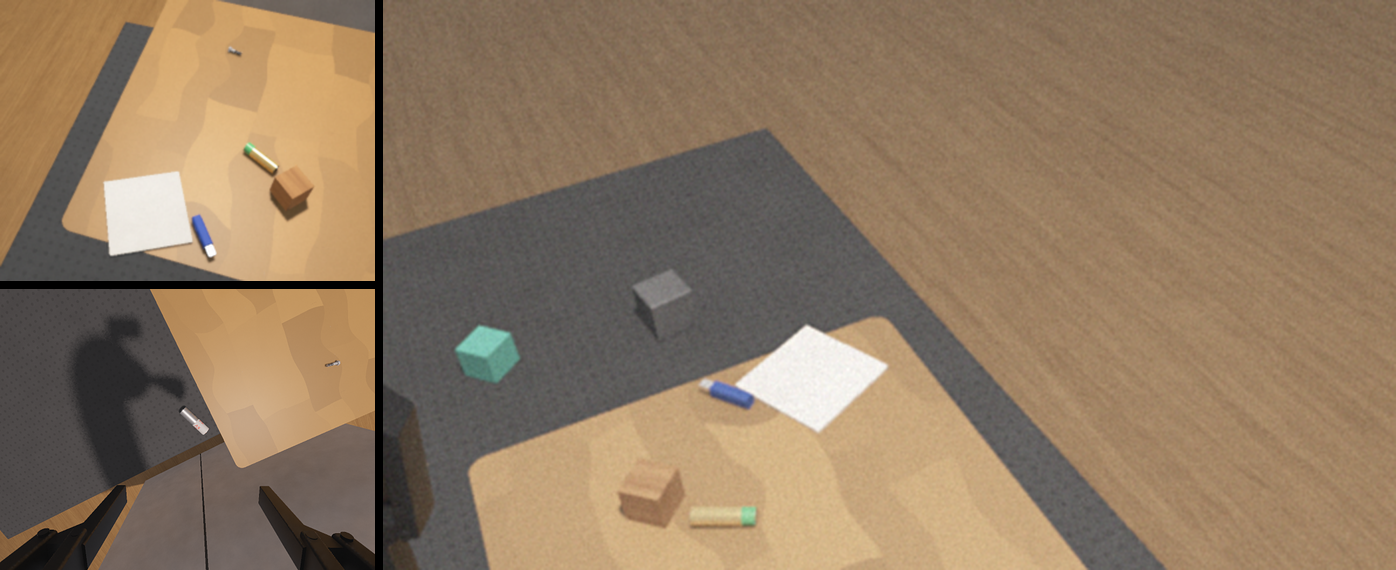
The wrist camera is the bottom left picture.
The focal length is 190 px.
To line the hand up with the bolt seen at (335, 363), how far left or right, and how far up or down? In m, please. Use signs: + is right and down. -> [0.26, -0.12]
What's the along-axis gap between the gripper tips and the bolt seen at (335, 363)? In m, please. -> 0.26
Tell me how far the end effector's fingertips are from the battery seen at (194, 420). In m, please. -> 0.25
